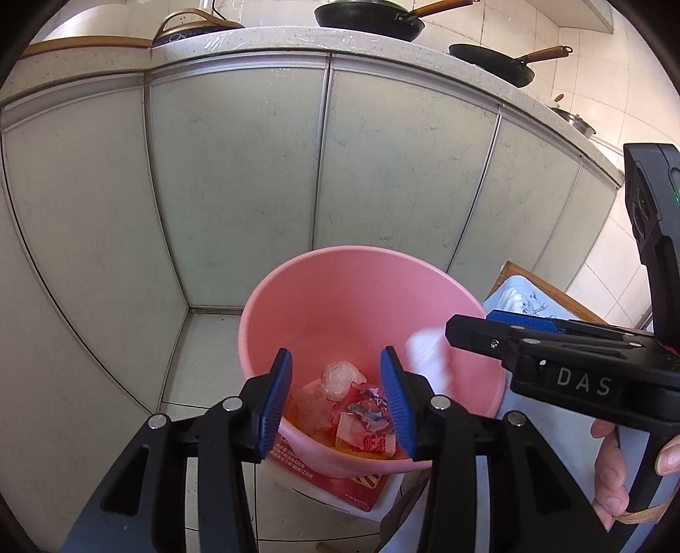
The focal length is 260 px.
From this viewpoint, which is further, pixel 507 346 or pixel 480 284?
pixel 480 284

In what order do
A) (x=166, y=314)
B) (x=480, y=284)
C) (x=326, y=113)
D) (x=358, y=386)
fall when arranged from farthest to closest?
(x=480, y=284), (x=166, y=314), (x=326, y=113), (x=358, y=386)

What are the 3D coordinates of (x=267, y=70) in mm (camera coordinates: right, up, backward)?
(-131, 408, -350)

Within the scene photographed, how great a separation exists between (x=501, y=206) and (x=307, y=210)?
20.47 inches

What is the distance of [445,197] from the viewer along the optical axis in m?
0.57

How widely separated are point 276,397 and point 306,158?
1.662 feet

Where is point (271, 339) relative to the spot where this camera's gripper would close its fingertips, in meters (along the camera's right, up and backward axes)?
(-0.062, -0.012, -0.105)

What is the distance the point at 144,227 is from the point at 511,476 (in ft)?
2.13

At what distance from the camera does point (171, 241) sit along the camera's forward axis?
0.57m

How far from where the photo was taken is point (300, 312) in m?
0.29

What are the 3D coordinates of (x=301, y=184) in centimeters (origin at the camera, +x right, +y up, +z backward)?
(-7.8, 22.4, -52.8)

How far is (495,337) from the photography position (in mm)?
107

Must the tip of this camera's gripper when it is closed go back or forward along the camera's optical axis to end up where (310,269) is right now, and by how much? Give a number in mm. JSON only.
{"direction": "forward", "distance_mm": 138}

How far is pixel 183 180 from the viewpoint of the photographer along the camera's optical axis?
47.3 cm

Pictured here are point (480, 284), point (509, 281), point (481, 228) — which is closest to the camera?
point (509, 281)

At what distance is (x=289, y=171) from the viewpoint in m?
0.50

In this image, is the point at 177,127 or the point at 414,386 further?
the point at 177,127

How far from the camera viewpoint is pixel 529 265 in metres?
0.76

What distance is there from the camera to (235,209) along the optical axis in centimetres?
54.5

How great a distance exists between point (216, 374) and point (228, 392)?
0.07 metres

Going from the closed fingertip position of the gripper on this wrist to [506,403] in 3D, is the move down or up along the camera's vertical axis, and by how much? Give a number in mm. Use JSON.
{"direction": "down", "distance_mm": 55}

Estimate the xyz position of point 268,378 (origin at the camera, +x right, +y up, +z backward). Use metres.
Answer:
(-0.027, -0.034, -0.094)

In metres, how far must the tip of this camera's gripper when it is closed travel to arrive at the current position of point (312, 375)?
0.25

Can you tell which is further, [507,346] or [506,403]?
[506,403]

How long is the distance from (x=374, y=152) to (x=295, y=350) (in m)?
0.42

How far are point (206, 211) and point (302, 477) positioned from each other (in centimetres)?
56.5

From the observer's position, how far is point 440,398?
0.08 metres
